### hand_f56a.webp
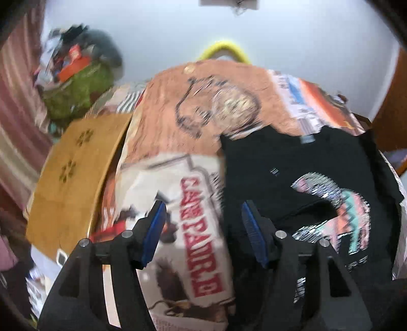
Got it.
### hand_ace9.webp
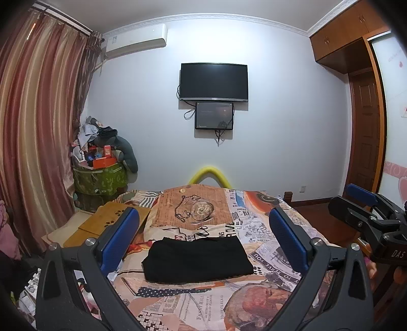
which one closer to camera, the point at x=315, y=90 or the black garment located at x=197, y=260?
the black garment located at x=197, y=260
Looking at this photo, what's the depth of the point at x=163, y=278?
13.5 inches
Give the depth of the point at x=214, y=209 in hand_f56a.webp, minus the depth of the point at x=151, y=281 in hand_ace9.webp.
-4.0 inches
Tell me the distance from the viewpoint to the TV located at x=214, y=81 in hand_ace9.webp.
58.7 inches
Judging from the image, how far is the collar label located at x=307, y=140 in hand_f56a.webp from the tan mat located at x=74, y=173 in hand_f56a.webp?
23.6 inches
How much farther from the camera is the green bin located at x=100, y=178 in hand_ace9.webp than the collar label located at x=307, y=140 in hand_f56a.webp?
41.6 inches
